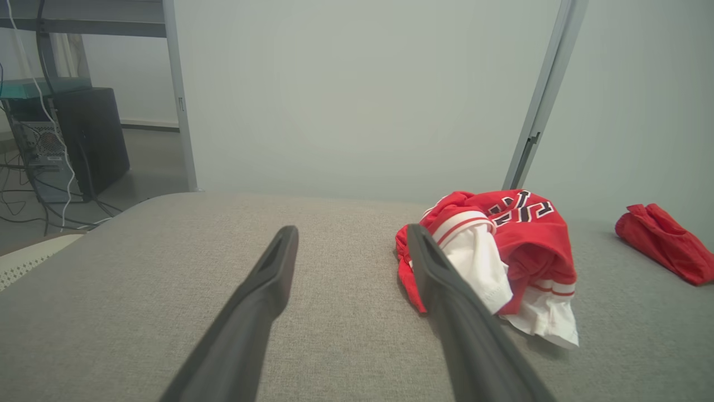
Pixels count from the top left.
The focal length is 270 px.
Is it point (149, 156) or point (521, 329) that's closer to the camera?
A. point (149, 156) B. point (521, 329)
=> B.
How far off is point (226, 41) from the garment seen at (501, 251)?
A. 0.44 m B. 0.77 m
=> B.
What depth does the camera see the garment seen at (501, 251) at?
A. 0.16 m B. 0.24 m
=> B.
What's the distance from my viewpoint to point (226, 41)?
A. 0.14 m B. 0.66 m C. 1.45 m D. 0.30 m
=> B.
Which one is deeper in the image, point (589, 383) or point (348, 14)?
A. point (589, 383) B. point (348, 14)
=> B.
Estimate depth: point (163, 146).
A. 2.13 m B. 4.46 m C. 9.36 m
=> A.
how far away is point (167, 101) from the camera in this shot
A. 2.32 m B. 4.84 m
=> A.
